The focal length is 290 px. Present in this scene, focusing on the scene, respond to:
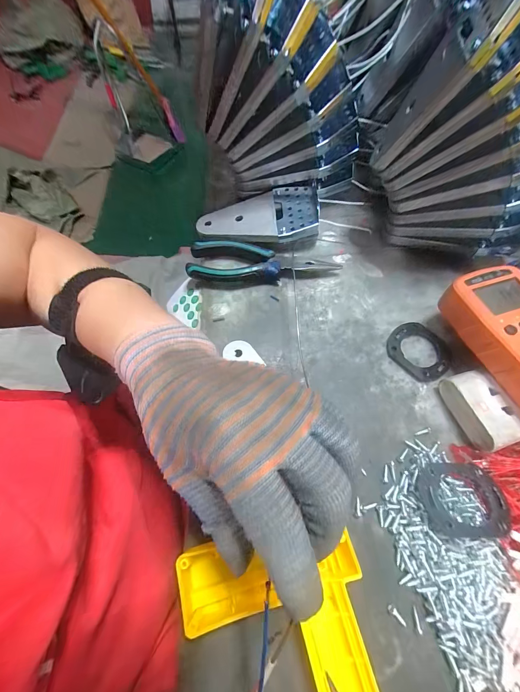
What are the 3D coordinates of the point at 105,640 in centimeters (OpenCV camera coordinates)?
(-13.3, 25.5, 24.8)

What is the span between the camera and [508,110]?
202 mm

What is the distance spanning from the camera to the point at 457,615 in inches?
7.44

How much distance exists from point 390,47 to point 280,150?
0.123m

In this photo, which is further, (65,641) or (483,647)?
(65,641)

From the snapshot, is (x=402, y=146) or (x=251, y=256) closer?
(x=402, y=146)

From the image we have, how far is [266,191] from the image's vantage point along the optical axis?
0.346 metres

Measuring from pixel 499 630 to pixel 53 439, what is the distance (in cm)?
33.3

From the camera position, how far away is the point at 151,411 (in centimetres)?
14.9

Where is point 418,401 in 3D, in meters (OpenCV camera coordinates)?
(0.145, 0.050, 0.261)

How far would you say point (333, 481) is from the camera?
119 mm

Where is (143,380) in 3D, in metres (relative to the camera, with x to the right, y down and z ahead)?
(-0.065, 0.019, 0.160)

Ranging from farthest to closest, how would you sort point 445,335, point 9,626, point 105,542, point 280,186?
point 280,186, point 445,335, point 105,542, point 9,626

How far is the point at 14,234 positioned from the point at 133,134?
69.78 inches

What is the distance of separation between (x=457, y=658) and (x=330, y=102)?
1.439ft

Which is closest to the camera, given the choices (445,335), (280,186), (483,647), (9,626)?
(9,626)

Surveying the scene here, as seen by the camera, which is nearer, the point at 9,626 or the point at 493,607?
the point at 9,626

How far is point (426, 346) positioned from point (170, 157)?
167.3 centimetres

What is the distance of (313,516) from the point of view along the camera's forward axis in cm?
12.3

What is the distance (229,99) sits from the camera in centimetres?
26.9

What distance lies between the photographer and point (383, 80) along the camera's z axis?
271 mm

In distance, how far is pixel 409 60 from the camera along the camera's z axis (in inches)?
9.89

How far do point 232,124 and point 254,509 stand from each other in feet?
1.086
